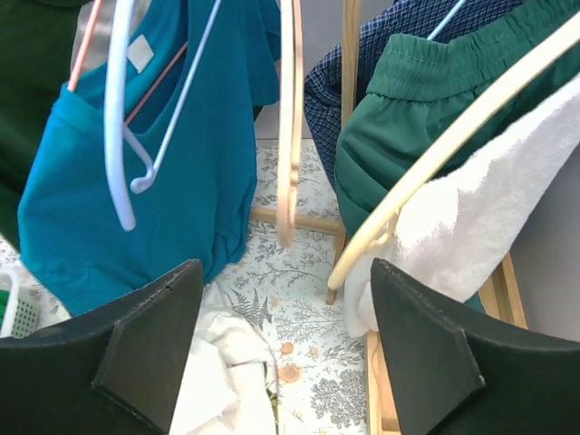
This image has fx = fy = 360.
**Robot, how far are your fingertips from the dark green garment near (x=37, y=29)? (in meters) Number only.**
0.300

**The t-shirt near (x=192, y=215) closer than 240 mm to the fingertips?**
No.

